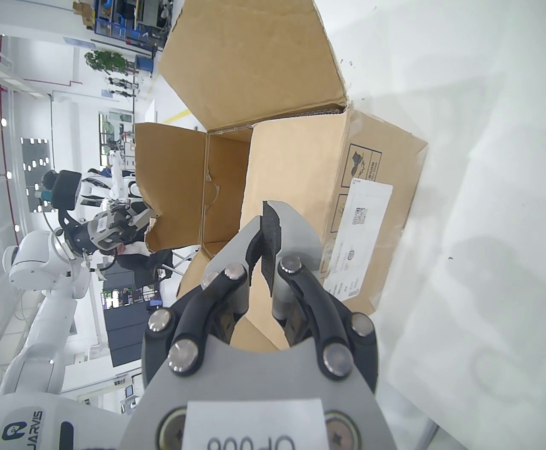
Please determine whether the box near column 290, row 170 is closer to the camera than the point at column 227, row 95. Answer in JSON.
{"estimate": true}
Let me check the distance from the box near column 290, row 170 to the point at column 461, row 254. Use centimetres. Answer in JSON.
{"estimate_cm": 20.7}
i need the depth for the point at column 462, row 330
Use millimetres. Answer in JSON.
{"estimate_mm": 204}
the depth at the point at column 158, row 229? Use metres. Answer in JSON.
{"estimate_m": 0.406}
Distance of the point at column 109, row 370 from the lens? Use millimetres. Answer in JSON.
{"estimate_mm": 4165}
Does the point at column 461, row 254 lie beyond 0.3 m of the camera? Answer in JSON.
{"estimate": false}
